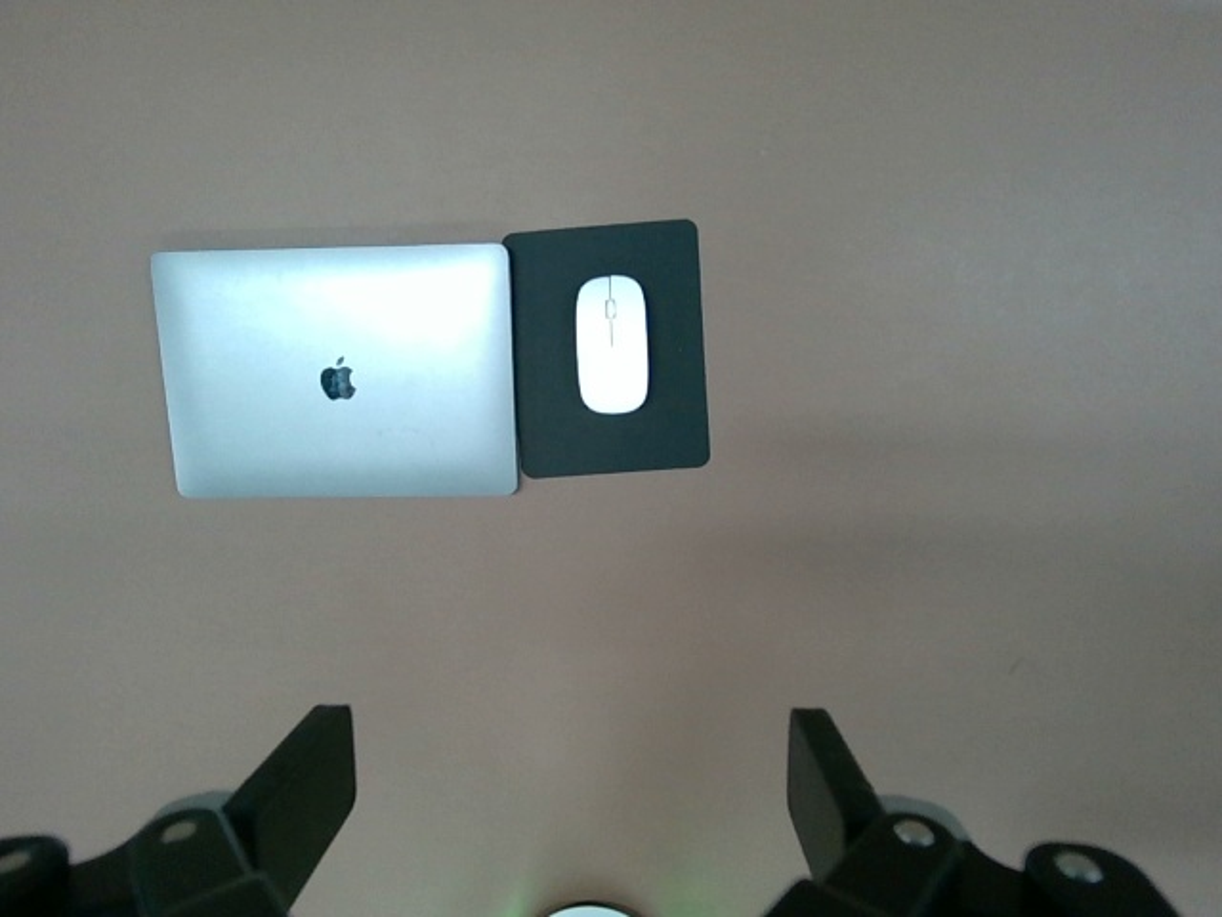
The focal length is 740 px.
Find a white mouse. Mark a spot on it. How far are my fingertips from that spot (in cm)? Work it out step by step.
Where the fingertips would meet: at (570, 746), depth ≈ 16.4 cm
White mouse: at (613, 335), depth ≈ 62.0 cm
Ahead = object depth - fingertip depth = 62.0 - 16.4 = 45.6 cm
Right of the fingertips ≈ 0.8 cm
Down from the fingertips ≈ -17.2 cm
Total distance = √(ahead² + right² + down²) = √(45.6² + 0.8² + (-17.2)²) = 48.7 cm
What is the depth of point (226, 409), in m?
0.638
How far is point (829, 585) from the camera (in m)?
0.662
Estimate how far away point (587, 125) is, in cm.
60.1
